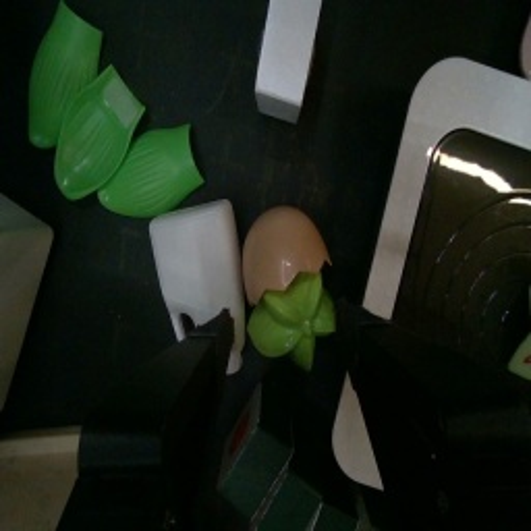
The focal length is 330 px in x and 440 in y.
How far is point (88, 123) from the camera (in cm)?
16.0
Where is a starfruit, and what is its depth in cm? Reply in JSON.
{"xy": [293, 320], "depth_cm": 14.6}
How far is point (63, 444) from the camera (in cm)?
17.9
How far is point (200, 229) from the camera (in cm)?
15.4
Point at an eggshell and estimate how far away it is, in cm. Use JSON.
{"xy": [285, 245], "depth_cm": 14.7}
